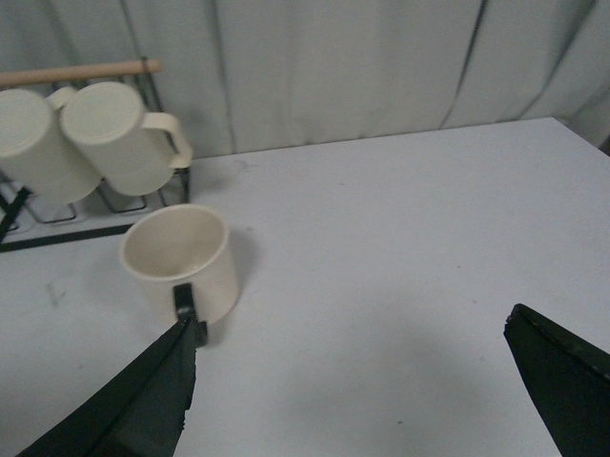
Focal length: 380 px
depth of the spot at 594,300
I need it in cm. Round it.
39 cm
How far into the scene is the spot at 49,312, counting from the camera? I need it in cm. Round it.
39 cm
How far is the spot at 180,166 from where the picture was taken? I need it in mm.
428 mm
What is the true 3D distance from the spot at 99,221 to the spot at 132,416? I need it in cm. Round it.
47 cm
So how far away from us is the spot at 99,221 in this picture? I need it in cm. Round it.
48 cm
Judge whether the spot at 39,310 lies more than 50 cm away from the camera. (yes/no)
no
